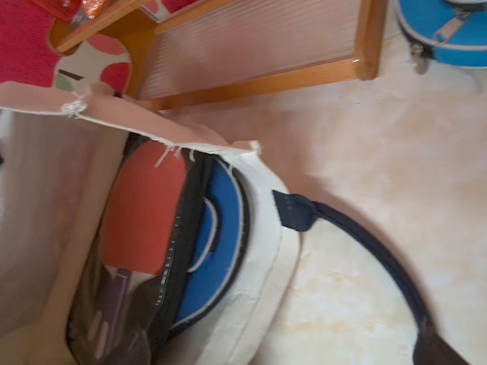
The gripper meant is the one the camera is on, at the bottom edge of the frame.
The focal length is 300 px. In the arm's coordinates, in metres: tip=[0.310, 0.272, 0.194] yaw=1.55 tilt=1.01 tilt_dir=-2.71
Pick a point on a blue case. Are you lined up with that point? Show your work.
Blue case: at (217, 242)
Where the gripper would land if it went straight down: (412, 329)
Error right in the picture ~ -0.178 m
Error up in the picture ~ 0.075 m
Picture right, in the arm's axes = (cos(yaw), sin(yaw)) = (cos(1.55), sin(1.55)) = (0.021, 1.000)
Picture up, in the arm's axes = (-sin(yaw), cos(yaw)) = (-1.000, 0.021)
Move = error right * picture right + error up * picture up = -0.178 * (0.021, 1.000) + 0.075 * (-1.000, 0.021) = (-0.079, -0.176) m
New position = tip + move = (0.310, 0.272) + (-0.079, -0.176) = (0.231, 0.096) m
Distance to move = sqrt((-0.079)**2 + (-0.176)**2) = 0.193 m
Lined up (within 0.02 m)? 0.193 >= 0.02, so no
